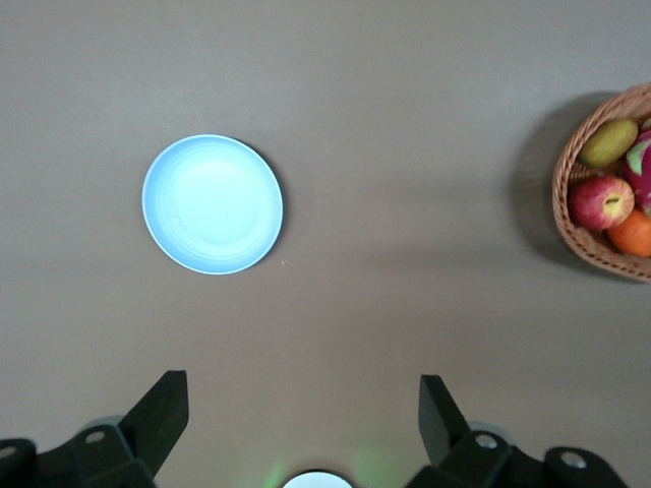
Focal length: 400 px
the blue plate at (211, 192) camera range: 0.571 meters
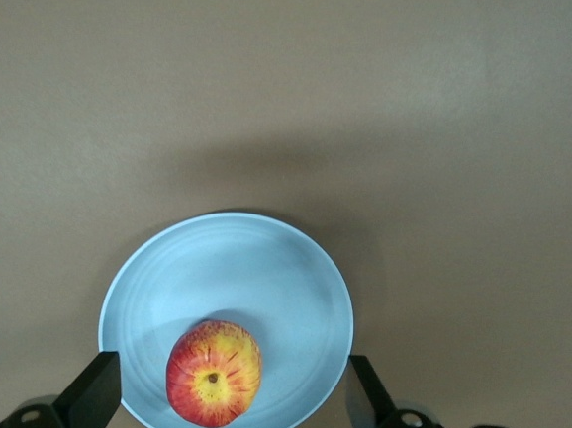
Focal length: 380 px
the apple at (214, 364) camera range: 0.263 meters
